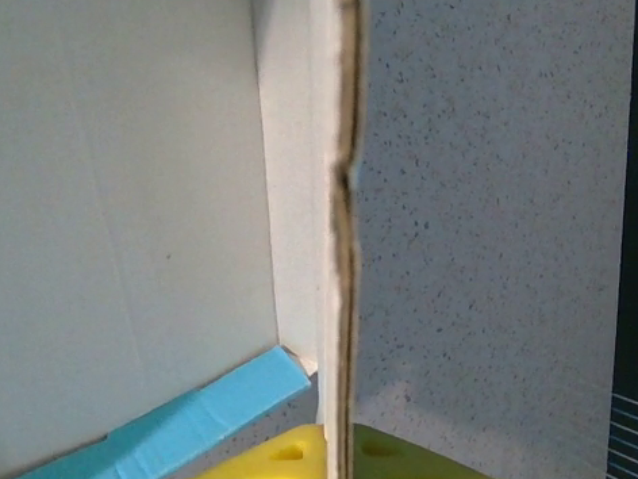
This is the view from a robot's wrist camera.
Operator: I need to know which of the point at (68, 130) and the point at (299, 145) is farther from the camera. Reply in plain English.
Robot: That's the point at (299, 145).
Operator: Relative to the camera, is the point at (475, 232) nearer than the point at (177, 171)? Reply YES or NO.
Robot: NO
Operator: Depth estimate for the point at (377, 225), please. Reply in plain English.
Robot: The depth is 282 mm.
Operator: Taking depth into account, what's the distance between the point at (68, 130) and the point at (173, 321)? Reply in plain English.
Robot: I'd say 84 mm.
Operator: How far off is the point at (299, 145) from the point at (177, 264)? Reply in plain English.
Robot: Close to 69 mm.
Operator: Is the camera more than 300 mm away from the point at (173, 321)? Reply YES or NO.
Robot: NO
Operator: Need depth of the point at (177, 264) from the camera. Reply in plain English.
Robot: 217 mm.
